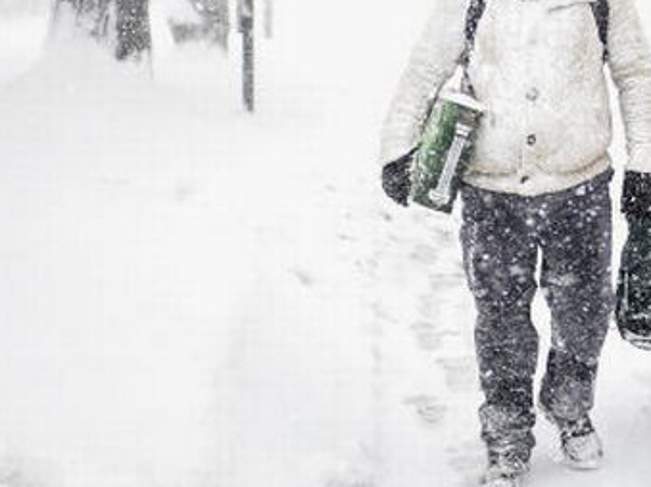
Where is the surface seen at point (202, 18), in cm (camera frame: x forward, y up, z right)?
(1443, 280, -145)

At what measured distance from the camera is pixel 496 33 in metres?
3.95

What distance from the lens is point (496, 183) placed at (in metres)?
3.96

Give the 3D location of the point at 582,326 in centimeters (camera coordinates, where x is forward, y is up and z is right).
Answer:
(408, -30, 94)

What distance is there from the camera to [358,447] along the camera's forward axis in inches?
173

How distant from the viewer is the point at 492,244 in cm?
406

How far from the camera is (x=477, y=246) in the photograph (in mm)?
4090

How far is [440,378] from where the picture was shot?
513 cm

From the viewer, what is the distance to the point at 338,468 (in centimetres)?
422

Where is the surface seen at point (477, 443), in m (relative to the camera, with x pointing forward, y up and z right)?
(4.47, -0.77, 0.60)

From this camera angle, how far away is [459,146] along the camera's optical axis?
3.90 m

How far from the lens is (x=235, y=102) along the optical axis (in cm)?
1147
